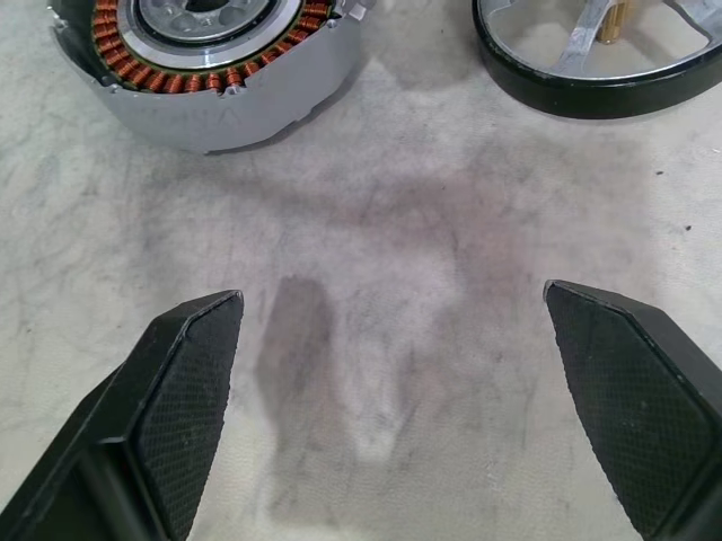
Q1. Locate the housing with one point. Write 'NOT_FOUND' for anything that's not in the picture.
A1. (216,68)

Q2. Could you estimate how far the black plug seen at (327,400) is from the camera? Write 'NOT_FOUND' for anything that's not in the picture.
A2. NOT_FOUND

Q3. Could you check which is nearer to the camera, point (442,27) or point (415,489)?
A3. Point (415,489).

